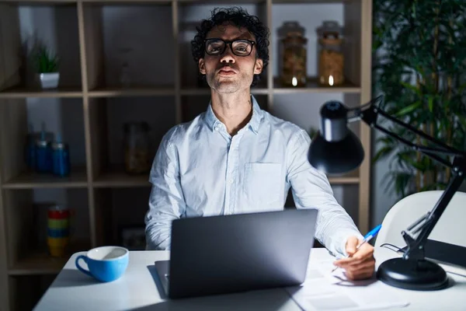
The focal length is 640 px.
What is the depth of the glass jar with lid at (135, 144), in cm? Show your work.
Edges: (137, 121), (137, 174)
True size ≈ 25.4 cm
Size in the image = 174 - 121 = 53 px
Distance = focal length · true size / size in the image = 640 · 25.4 / 53 = 306.7 cm
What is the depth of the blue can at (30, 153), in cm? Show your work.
Edges: (30, 132), (30, 169)
True size ≈ 18.1 cm
Size in the image = 169 - 132 = 37 px
Distance = focal length · true size / size in the image = 640 · 18.1 / 37 = 313.1 cm
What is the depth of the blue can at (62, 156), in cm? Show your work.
Edges: (59, 141), (61, 176)
True size ≈ 16.9 cm
Size in the image = √((61 - 59)² + (176 - 141)²) = 35 px
Distance = focal length · true size / size in the image = 640 · 16.9 / 35 = 309.0 cm
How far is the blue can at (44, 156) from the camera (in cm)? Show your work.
Edges: (42, 140), (43, 172)
True size ≈ 16.0 cm
Size in the image = √((43 - 42)² + (172 - 140)²) = 32 px
Distance = focal length · true size / size in the image = 640 · 16.0 / 32 = 320.0 cm
